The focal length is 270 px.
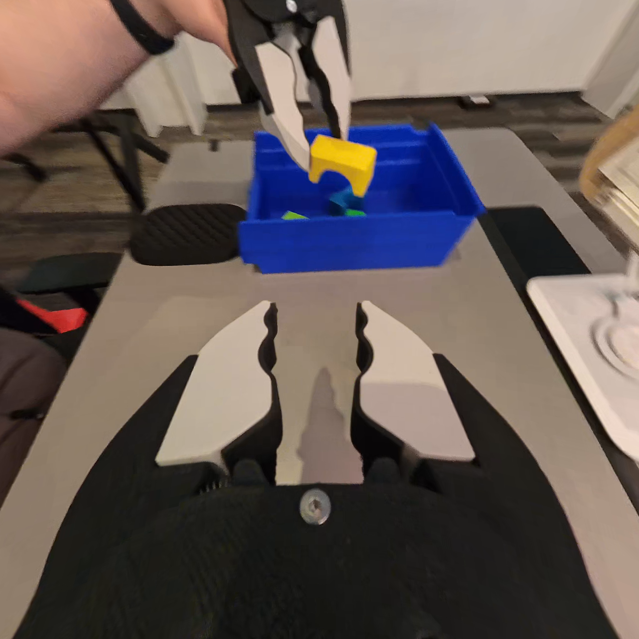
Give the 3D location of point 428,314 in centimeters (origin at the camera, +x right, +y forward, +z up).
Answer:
(14.4, 35.3, 0.6)

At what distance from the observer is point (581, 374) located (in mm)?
301

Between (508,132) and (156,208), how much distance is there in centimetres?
74.8

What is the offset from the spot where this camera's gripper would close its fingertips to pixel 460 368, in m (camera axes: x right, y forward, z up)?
(0.166, 0.167, -0.064)

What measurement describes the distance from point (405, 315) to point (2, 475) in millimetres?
542

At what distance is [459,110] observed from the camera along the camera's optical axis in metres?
2.333

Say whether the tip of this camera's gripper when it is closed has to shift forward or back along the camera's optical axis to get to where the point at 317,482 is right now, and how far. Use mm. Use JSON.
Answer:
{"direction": "forward", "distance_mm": 111}

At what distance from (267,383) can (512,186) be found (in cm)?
61.4

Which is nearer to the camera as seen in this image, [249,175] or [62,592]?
[62,592]

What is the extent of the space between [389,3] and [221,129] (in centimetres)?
150.0

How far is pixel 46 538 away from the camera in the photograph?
23.7 cm

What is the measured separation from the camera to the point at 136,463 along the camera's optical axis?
61 millimetres

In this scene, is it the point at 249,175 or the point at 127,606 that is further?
the point at 249,175

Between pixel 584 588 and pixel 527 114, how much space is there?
332.3cm

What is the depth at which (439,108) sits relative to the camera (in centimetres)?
235.0

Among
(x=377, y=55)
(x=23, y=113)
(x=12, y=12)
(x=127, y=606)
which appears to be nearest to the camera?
(x=127, y=606)

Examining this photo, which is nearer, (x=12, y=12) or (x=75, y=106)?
(x=12, y=12)

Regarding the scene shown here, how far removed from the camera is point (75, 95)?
0.931 ft

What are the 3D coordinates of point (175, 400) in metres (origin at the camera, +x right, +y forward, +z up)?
(-0.041, 0.076, -0.023)

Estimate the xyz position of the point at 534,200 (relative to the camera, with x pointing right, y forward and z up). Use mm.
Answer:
(378, 472, 210)

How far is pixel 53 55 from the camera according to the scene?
0.255 meters

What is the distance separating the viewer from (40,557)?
0.756 ft

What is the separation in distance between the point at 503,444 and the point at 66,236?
84.92 inches

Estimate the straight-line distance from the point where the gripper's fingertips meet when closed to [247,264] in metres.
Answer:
0.295

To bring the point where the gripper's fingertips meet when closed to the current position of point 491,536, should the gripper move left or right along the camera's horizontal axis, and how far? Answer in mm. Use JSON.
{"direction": "right", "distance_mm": 31}

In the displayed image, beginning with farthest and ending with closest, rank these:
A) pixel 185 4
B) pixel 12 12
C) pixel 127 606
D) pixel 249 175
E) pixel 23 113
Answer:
1. pixel 249 175
2. pixel 23 113
3. pixel 12 12
4. pixel 185 4
5. pixel 127 606

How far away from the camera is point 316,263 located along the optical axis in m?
0.379
